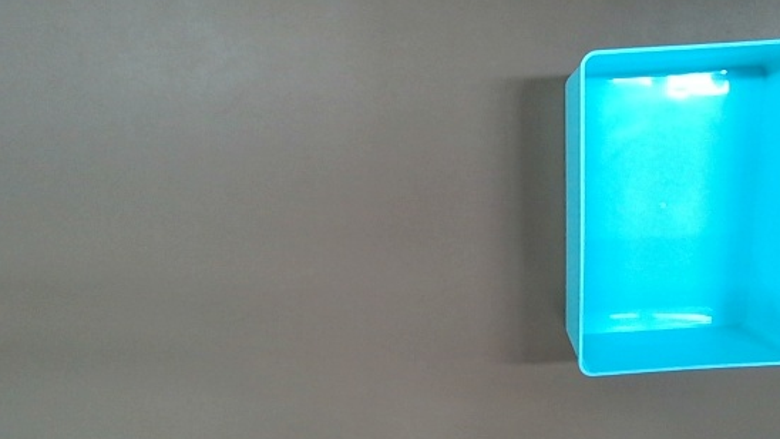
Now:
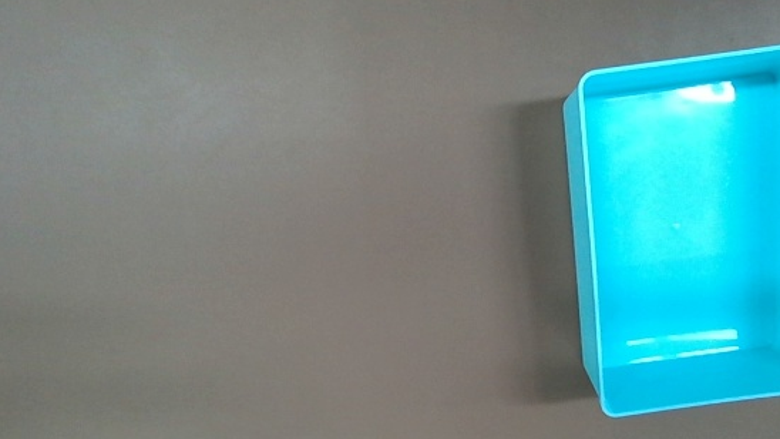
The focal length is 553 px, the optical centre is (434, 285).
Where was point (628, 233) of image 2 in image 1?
[617, 208]
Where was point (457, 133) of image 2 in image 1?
[464, 102]
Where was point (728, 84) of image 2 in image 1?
[722, 74]
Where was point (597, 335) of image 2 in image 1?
[580, 299]
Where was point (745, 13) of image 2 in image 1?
[743, 8]
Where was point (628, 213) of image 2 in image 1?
[618, 189]
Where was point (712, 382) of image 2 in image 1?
[683, 352]
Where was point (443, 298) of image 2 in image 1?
[439, 258]
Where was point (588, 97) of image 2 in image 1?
[589, 77]
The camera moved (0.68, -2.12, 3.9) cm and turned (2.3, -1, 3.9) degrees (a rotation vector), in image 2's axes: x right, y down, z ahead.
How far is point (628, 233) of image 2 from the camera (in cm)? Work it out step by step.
In image 1: (617, 208)
Lens distortion: small
Corrected for the turn = (617, 208) rotated by (-2.3, 1, -3.9) degrees = (622, 218)
Disparity in y = 218 - 233 = -15 px
Pixels from centre = 218 - 285 = -67 px
Depth = (focal length · move down - pixels from centre · move ahead) / disparity = (553 · (-2.12) - (-67) · 3.9) / (-15) = (-1172.36 - (-261.3)) / (-15) = -911.06 / (-15) = 60.7 cm
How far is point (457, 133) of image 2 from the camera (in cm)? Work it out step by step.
In image 1: (464, 102)
Lens distortion: small
Corrected for the turn = (464, 102) rotated by (-2.3, 1, -3.9) degrees = (462, 124)
Disparity in y = 124 - 133 = -9 px, too small to triangulate
Depth by eye ≈ 57.5 cm
